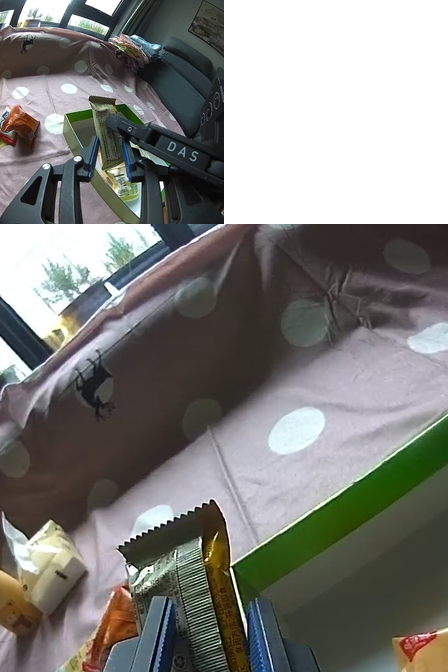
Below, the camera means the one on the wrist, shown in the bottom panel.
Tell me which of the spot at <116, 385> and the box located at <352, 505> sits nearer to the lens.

The closer one is the box located at <352, 505>.

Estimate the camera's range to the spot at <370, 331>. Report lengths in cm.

That's 46.4 cm.

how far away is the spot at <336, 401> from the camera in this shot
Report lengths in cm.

41.2 cm from the camera.

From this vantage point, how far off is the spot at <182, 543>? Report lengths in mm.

Depth: 133 mm.

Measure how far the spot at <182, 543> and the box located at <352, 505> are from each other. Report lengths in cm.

About 13.4 cm apart.

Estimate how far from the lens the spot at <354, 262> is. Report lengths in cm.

About 49.7 cm.

